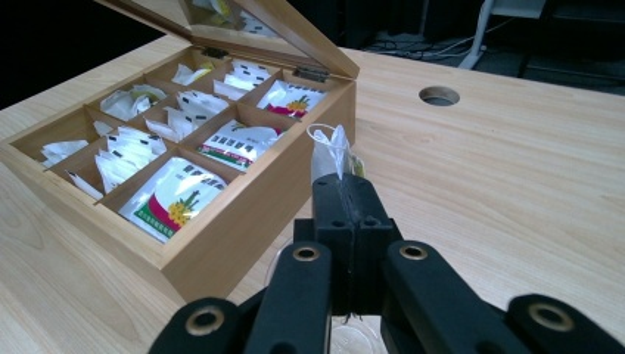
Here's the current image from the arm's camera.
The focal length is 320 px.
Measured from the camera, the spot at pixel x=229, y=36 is 13.0 inches away.
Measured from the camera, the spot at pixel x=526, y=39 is 71.0 inches away.
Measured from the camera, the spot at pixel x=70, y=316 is 9.2 inches away.
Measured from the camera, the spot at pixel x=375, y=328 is 8.3 inches away.
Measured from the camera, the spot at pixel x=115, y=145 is 10.3 inches away.
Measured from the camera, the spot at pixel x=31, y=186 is 10.9 inches away.
